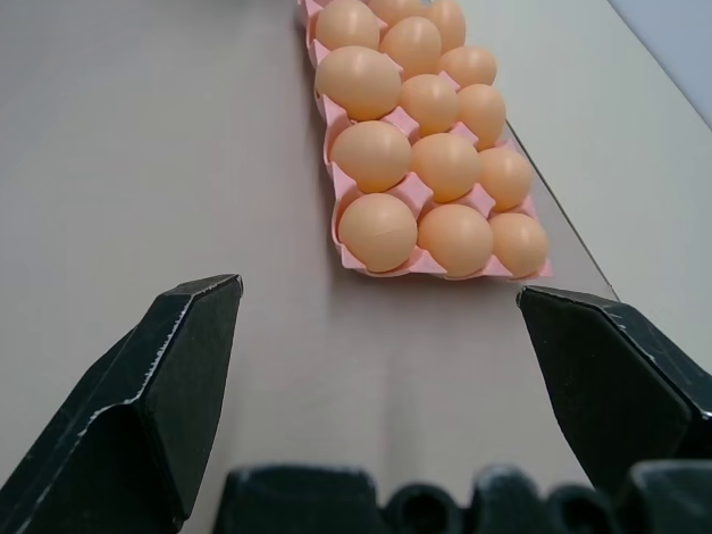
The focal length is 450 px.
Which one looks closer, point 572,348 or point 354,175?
point 572,348

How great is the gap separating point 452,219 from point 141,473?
194 millimetres

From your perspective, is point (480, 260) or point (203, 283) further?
point (480, 260)

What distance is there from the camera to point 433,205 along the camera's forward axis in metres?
0.251

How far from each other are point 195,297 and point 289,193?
0.178 m

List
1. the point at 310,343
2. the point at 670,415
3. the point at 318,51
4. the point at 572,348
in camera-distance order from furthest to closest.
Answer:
1. the point at 318,51
2. the point at 310,343
3. the point at 572,348
4. the point at 670,415

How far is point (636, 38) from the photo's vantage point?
23.49 inches

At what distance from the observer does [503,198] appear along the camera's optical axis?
26.6cm

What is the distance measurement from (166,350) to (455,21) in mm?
337

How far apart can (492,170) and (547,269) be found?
0.067 metres

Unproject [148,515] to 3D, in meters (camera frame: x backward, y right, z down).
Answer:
(-0.062, -0.029, 0.035)

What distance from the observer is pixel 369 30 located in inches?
10.72

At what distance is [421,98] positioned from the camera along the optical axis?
0.262m

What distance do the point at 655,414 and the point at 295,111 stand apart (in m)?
0.261

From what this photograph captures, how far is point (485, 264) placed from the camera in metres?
0.235

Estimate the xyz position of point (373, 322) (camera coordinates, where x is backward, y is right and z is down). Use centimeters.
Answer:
(-22.4, 0.9, 2.7)

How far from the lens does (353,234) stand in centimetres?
21.1

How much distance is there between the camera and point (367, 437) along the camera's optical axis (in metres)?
0.190

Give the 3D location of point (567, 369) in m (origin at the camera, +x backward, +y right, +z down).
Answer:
(-0.084, 0.040, 0.019)

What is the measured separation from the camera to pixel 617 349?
0.226 feet

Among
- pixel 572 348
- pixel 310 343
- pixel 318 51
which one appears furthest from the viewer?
pixel 318 51
